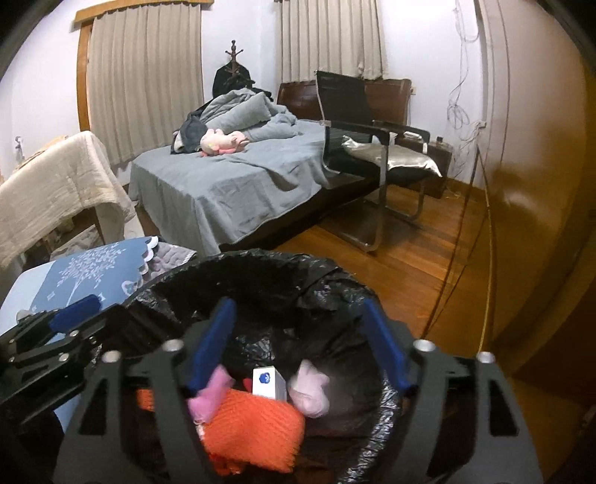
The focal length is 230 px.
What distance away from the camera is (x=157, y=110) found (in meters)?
1.944

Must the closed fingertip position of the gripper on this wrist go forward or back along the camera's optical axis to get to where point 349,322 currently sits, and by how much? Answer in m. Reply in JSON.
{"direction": "forward", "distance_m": 0.084}

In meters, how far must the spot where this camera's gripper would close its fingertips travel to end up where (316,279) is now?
0.130

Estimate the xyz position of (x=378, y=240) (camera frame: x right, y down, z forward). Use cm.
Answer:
(38.8, -1.6, 108.0)

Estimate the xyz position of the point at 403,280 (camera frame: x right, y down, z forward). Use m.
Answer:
(0.485, 0.171, 0.981)

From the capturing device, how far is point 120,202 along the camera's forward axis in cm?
59.3

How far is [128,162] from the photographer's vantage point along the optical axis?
6.516 feet

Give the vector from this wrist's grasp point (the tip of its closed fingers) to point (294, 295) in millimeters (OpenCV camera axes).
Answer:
(-7, 28, 155)

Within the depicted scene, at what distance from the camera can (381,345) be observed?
0.285 ft

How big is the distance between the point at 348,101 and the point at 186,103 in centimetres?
218.8

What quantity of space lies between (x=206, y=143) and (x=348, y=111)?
819 mm

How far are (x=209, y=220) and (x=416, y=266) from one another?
98.0cm

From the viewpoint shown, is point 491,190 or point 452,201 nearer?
point 491,190

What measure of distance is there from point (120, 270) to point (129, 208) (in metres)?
0.535

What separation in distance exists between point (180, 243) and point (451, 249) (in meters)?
1.553

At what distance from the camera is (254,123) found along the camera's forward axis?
145.4 cm

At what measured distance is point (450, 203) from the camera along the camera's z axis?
167.0cm

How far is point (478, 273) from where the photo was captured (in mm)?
272

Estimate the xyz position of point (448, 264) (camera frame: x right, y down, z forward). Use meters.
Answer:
(0.803, 0.109, 1.042)

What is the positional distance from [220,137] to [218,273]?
3.531 ft

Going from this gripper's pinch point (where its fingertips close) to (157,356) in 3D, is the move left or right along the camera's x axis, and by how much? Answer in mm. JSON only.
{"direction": "left", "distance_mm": 53}

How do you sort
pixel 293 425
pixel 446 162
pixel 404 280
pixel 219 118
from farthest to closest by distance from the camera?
1. pixel 446 162
2. pixel 219 118
3. pixel 404 280
4. pixel 293 425

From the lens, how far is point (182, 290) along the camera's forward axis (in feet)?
0.951

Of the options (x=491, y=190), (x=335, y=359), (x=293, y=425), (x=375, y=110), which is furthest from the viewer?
(x=375, y=110)

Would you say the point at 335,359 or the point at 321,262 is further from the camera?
the point at 321,262

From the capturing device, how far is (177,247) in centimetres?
46.6
